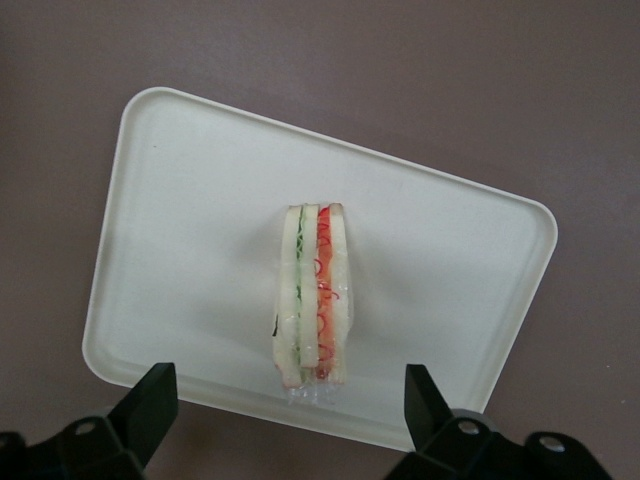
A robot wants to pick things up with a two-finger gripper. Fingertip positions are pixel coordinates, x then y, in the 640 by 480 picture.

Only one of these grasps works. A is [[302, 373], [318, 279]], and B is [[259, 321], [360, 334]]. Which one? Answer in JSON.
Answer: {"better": "B", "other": "finger_hits_object"}

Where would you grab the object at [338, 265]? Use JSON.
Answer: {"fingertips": [[258, 312], [364, 320]]}

